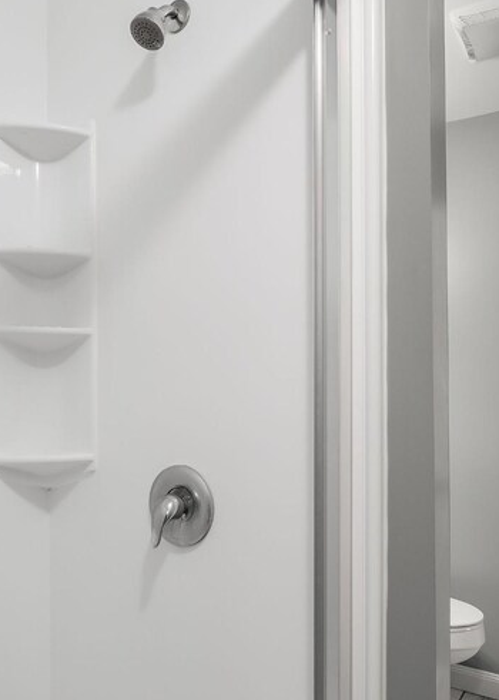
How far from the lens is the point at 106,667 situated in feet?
4.26

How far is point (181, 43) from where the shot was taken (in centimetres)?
133

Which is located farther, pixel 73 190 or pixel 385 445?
pixel 73 190

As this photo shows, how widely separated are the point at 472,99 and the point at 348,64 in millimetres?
1751

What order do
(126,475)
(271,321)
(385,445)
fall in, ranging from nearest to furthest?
(385,445), (271,321), (126,475)

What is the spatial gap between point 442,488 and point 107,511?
775 millimetres

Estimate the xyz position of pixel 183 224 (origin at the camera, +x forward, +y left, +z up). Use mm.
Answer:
(1279, 130, 238)

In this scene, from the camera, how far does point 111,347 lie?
1385 millimetres

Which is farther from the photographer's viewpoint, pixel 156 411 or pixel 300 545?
pixel 156 411

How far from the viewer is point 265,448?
1.09 m

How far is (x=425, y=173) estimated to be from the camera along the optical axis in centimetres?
97

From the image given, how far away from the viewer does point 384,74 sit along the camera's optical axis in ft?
3.38

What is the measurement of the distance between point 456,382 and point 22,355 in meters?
1.79

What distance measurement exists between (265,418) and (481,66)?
5.92 feet

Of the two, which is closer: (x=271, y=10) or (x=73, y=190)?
(x=271, y=10)

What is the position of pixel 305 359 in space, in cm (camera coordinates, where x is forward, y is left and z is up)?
(106, -10, -2)

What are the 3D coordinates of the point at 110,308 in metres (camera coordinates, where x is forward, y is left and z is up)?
(1.40, 0.31, 0.08)

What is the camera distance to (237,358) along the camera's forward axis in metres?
1.16

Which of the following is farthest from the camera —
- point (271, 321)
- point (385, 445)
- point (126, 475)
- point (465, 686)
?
point (465, 686)

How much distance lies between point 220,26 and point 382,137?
0.46 metres

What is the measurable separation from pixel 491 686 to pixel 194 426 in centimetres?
196

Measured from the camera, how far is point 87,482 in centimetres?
140

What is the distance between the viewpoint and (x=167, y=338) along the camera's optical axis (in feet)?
4.19
